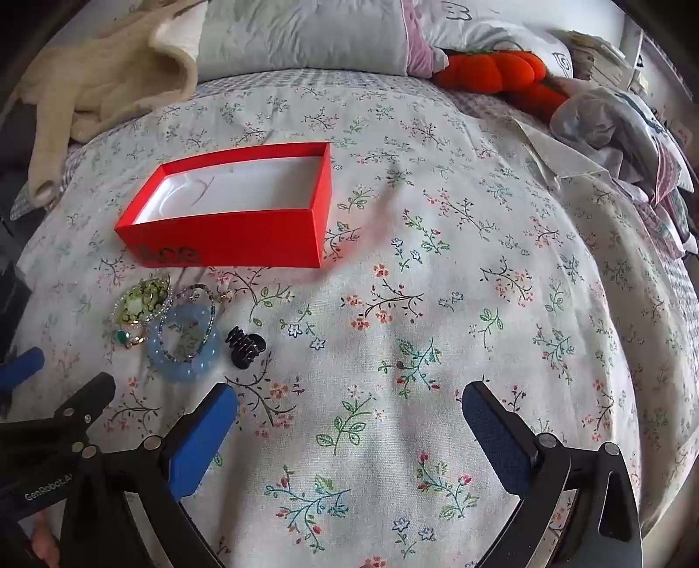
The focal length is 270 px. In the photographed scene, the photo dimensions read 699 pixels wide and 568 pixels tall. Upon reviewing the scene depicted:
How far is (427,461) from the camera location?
0.134 meters

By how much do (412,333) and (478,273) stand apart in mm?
86

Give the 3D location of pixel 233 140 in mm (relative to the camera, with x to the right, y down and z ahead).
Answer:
(-182, -259, 330)

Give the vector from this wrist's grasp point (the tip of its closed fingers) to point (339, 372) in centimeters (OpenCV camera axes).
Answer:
(-0.8, 0.3, 3.4)

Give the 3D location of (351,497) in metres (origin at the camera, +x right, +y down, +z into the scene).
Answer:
(0.001, 0.104, 0.122)

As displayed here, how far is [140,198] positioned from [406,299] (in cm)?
25.3

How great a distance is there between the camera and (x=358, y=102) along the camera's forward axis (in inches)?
13.43

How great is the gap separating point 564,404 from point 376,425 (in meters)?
0.151

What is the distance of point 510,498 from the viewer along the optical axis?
0.384ft

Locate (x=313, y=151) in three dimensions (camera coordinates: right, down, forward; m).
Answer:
(-0.031, -0.131, 0.197)

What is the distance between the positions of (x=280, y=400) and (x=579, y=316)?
0.269 m

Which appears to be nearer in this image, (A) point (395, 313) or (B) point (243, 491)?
(B) point (243, 491)

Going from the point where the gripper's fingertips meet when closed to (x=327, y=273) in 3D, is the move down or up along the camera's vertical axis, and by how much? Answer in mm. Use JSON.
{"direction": "up", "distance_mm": 61}

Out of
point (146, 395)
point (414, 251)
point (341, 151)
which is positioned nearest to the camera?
point (146, 395)

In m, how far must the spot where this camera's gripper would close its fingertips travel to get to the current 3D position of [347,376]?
0.034

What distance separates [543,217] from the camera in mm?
254

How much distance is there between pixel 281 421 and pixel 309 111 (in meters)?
0.425

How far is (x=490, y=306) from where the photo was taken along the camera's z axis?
0.628ft

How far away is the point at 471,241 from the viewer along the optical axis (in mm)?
226

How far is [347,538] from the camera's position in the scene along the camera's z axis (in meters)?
0.109

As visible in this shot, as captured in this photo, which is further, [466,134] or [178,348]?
[466,134]

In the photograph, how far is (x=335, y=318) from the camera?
181 mm

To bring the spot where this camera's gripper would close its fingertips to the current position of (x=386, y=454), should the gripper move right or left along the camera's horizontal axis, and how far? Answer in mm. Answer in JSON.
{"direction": "right", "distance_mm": 19}

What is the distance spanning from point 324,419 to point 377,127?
0.396 m

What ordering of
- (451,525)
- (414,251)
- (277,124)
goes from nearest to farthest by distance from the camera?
(451,525) < (414,251) < (277,124)

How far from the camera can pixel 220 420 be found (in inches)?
3.43

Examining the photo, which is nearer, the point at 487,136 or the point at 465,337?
the point at 465,337
